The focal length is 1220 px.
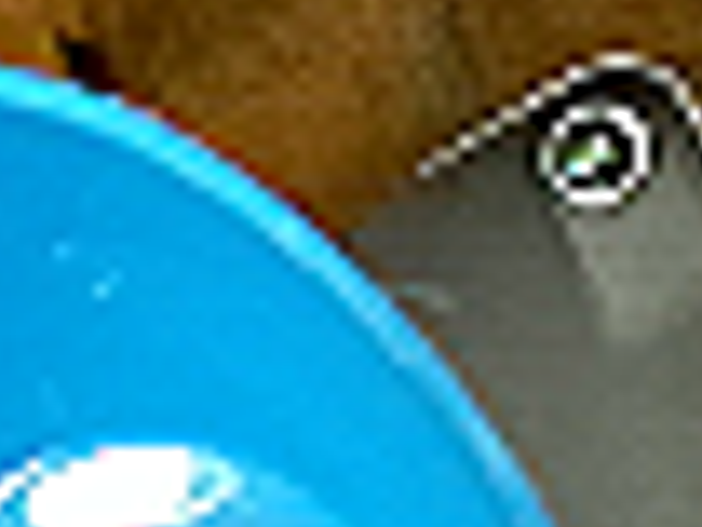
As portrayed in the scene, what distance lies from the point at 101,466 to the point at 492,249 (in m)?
0.508

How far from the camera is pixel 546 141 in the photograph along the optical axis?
2.169ft

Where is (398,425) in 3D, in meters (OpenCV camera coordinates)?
(0.005, 0.018, 0.135)

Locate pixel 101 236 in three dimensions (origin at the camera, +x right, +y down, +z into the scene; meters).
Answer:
(-0.031, -0.003, 0.152)

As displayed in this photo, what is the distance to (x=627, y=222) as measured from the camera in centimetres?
63.8

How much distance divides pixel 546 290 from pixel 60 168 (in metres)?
0.535

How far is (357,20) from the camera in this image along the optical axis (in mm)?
1059

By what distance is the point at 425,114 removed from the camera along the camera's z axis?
1019 mm

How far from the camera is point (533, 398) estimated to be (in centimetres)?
65.7

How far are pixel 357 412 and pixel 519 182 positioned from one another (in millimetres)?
543

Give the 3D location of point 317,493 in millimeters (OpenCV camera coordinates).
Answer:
(-5, 32, 171)

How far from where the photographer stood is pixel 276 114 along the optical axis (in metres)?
1.098

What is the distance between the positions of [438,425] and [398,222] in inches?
23.64

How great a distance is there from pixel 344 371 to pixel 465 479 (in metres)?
0.022

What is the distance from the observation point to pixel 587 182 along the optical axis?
25.69 inches

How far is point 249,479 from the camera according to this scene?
0.180 metres

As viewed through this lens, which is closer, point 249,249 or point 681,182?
point 249,249

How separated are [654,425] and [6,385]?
1.594ft

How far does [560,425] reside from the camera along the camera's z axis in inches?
25.39
